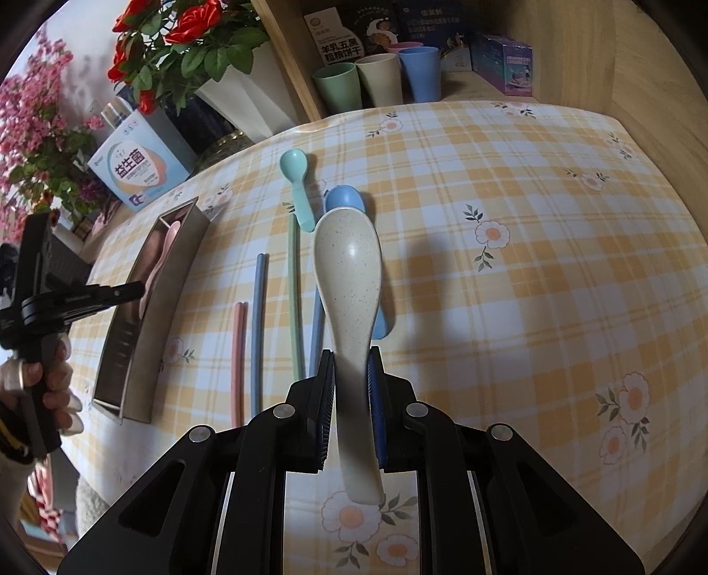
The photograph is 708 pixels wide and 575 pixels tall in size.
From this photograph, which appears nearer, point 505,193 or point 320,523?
point 320,523

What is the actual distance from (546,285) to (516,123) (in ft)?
0.860

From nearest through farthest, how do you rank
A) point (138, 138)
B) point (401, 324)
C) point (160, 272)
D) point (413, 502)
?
point (413, 502) → point (401, 324) → point (160, 272) → point (138, 138)

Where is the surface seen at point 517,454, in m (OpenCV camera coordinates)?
(0.045, 0.043, 0.053)

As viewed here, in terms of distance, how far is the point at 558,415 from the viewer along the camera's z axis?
0.121m

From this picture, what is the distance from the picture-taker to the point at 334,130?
345 millimetres

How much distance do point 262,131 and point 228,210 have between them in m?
0.178

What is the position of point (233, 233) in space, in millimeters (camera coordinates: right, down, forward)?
(-137, -71, 298)

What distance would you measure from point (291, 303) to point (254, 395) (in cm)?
7.9

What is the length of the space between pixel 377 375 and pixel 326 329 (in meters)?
0.106

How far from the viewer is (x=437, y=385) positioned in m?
0.158

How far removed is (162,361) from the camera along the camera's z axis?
236mm

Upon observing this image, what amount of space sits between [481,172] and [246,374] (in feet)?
0.946

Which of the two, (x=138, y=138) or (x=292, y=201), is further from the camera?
(x=138, y=138)

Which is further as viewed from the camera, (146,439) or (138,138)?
(138,138)

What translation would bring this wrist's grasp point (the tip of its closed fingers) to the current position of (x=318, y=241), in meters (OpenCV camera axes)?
(-0.017, -0.064, 0.012)

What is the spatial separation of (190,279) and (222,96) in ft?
0.945

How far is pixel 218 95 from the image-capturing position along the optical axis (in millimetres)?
304

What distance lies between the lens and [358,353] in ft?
0.392

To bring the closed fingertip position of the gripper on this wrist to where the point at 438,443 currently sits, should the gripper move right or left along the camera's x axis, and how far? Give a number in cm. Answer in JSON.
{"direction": "right", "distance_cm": 2.3}

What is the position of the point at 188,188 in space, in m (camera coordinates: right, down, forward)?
(-0.310, -0.202, 0.434)

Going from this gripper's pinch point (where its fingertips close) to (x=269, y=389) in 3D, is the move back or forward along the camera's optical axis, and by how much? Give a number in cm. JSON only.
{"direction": "forward", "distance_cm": 6.0}

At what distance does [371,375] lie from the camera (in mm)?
101

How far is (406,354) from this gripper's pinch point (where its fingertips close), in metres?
0.058

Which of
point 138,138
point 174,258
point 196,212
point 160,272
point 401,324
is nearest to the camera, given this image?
point 401,324

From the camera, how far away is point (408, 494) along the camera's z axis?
129 millimetres

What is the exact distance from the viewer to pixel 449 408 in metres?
0.149
